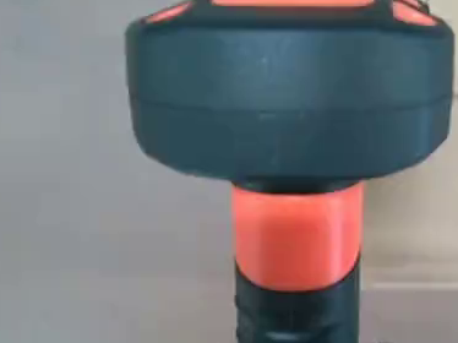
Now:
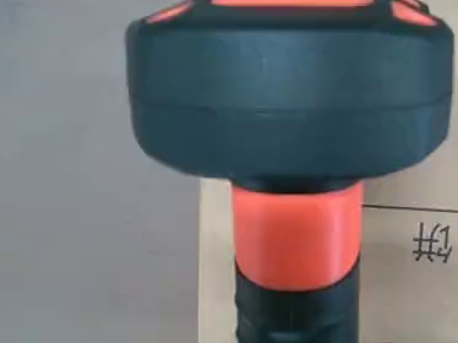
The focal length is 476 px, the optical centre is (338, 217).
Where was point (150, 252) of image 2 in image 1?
[183, 211]
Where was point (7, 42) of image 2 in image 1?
[33, 6]
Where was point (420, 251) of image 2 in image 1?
out of view
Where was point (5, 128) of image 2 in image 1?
[34, 93]
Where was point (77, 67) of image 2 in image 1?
[103, 28]
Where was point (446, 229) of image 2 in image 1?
out of view
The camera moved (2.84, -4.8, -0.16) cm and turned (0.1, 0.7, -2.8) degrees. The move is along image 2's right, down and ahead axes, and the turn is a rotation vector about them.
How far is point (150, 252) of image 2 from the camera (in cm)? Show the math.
Same point in image 1: (183, 211)
Lens distortion: small
Without the rotation = (183, 211) rotated by (-0.1, -0.7, 2.8) degrees = (177, 204)
Parallax in y = 204 − 252 = -48 px
Pixels from centre = 204 − 217 = -13 px
Depth = (focal length × move down − pixels from centre × move ahead) ÷ parallax = (476 × (-4.8) − (-13) × (-0.16)) ÷ (-48) = (-2284.8 − 2.08) ÷ (-48) = -2286.88 ÷ (-48) = 47.6 cm
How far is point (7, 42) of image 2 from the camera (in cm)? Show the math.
Same point in image 1: (33, 6)
Lens distortion: small
Without the rotation = (33, 6) rotated by (-0.1, -0.7, 2.8) degrees = (36, -10)
Parallax in y = -10 − 42 = -52 px
Pixels from centre = -10 − 217 = -227 px
Depth = (focal length × move down − pixels from centre × move ahead) ÷ parallax = (476 × (-4.8) − (-227) × (-0.16)) ÷ (-52) = (-2284.8 − 36.32) ÷ (-52) = -2321.12 ÷ (-52) = 44.6 cm
